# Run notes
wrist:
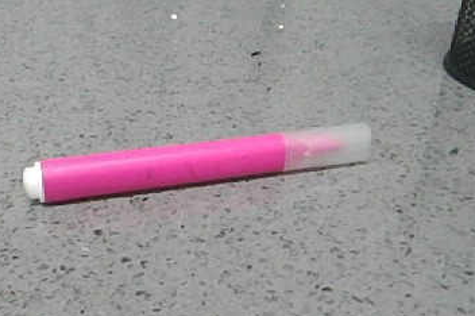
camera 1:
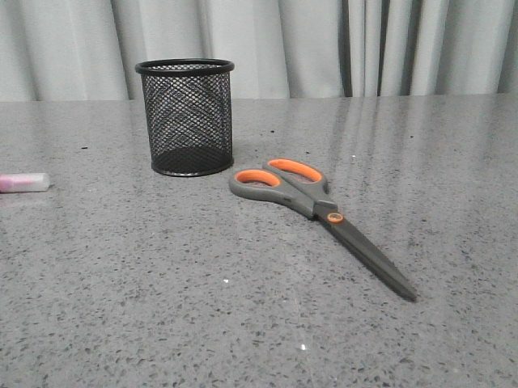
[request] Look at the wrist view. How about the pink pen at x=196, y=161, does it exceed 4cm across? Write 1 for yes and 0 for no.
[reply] 0
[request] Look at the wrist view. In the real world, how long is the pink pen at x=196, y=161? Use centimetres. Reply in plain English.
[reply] The true length of the pink pen at x=196, y=161, not its pixel size, is 13.6cm.
